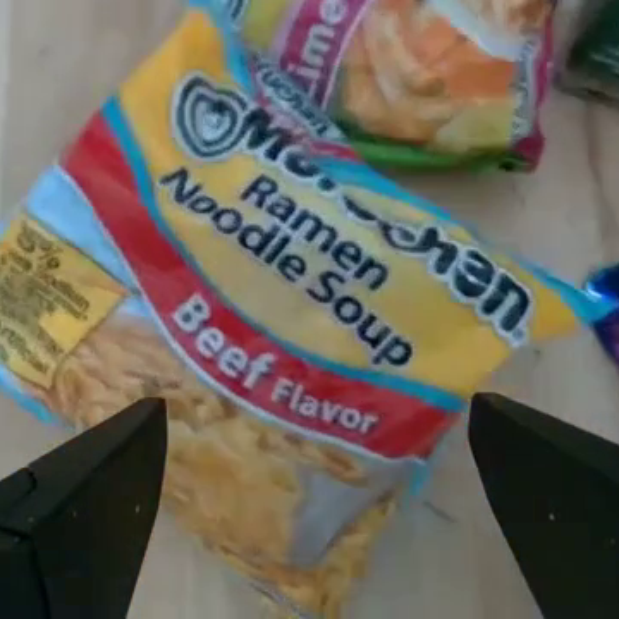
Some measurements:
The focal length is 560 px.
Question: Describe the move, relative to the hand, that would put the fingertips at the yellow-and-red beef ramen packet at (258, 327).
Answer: You'd move 11 mm to the left, 10 mm up and 21 mm forward.

